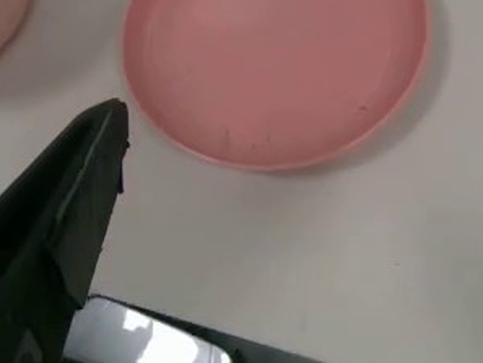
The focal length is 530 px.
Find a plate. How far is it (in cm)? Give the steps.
Position in the image: (274, 30)
Endpoints: (122, 34), (430, 34)
Span in pixels = 430 − 122 = 308 px
Real span ≈ 18.0 cm
Depth = focal length × real span ÷ span in pixels = 530 × 18.0 ÷ 308 = 31.0 cm
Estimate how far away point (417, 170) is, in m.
0.284
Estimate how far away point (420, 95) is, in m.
0.300
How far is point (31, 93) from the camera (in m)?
0.323
